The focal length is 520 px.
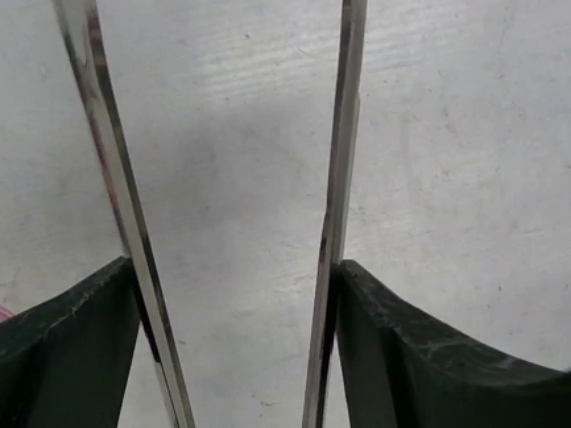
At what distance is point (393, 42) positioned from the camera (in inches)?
9.69

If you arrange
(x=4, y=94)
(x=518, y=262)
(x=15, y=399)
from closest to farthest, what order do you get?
(x=15, y=399), (x=4, y=94), (x=518, y=262)

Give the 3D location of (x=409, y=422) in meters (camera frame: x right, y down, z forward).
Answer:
(0.017, 0.029, 0.073)

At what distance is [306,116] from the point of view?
251mm

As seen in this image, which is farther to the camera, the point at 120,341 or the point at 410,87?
the point at 410,87

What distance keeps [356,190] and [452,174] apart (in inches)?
1.90

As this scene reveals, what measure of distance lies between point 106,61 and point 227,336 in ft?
0.497

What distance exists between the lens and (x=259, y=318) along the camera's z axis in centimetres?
27.2

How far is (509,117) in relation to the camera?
0.256 m

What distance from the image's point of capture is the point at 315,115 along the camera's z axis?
25.1 centimetres

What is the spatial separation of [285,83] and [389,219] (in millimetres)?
85

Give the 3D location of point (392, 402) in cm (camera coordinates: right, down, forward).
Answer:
(1.6, 2.9, 8.1)

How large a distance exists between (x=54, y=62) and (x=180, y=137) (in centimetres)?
6.9

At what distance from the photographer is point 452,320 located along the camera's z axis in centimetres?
27.7

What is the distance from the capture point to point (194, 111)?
24.8 cm

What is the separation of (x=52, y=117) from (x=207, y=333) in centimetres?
13.5

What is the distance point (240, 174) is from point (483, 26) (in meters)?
0.134

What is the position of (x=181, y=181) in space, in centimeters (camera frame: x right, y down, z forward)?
(-5.2, -1.6, 25.4)

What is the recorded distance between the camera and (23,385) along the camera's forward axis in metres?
0.072

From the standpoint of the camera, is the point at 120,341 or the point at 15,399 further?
the point at 120,341

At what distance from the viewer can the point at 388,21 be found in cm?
24.4

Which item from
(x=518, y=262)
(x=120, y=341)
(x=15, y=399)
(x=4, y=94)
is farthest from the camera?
(x=518, y=262)

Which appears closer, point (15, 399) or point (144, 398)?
point (15, 399)
